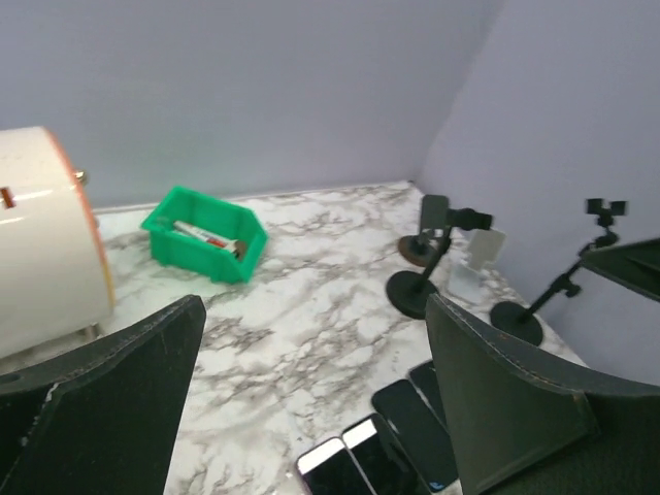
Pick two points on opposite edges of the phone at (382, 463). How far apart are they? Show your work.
True size ~ 6.2 cm
Edges: (365, 475), (403, 451)
Size in pixels = sqrt((403 - 365)**2 + (475 - 451)**2) = 45 px
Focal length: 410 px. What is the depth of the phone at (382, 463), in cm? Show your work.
Distance from the camera = focal length * true size / size in pixels = 410 * 6.2 / 45 = 56.5 cm
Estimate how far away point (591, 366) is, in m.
0.812
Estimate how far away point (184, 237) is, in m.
0.620
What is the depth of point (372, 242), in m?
0.869
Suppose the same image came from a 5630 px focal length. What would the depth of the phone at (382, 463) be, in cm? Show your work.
Distance from the camera = focal length * true size / size in pixels = 5630 * 6.2 / 45 = 775.7 cm
